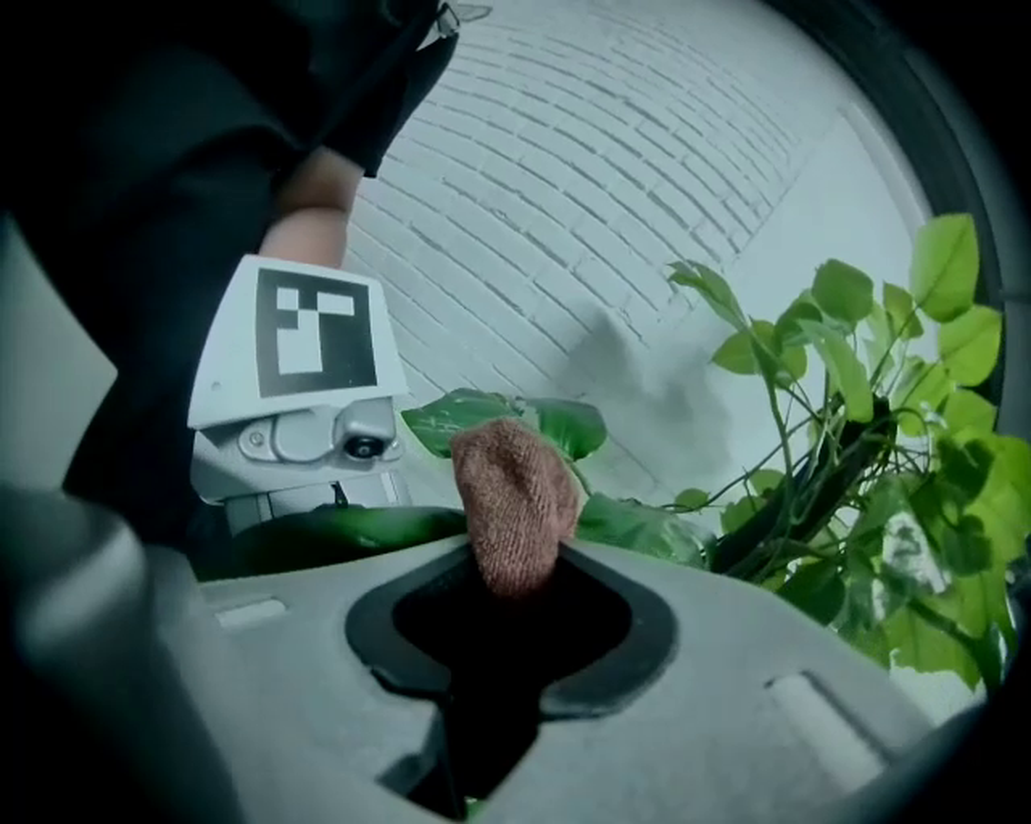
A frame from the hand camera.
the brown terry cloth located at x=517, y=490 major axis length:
6.8 cm.
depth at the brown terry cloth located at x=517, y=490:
8.8 cm.
